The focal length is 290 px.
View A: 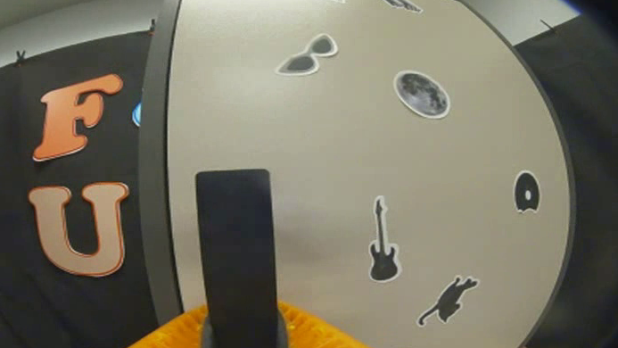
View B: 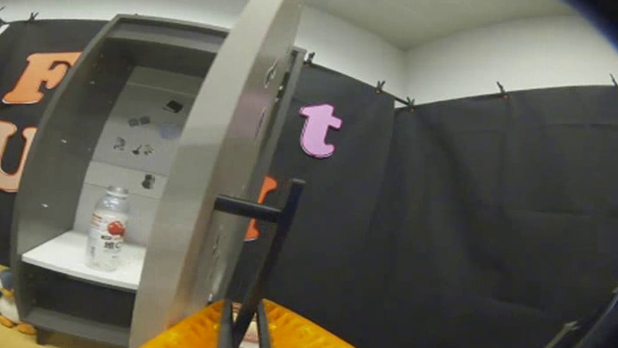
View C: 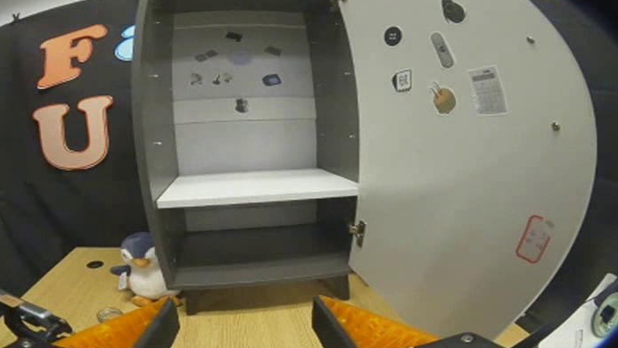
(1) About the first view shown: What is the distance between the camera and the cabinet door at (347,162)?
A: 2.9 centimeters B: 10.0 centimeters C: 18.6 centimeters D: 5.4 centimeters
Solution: C
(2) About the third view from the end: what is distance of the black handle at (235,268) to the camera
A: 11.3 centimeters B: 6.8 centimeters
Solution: A
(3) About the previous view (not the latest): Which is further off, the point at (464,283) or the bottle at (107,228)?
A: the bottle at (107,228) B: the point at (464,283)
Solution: B
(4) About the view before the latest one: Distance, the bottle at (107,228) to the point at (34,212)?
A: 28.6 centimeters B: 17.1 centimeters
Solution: B
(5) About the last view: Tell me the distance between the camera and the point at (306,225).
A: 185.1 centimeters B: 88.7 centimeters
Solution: B
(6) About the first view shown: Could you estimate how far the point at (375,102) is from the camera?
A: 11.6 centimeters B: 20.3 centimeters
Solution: B
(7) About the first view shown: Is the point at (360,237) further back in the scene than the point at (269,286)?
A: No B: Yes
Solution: B
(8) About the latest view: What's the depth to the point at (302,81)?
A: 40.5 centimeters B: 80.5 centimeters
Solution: B
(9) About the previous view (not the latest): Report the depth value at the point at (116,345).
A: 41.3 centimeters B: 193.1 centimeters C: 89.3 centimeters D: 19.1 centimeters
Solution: A
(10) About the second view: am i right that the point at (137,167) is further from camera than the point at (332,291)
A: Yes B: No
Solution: B
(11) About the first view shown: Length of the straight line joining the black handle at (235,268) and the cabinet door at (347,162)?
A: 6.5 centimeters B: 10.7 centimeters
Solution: B
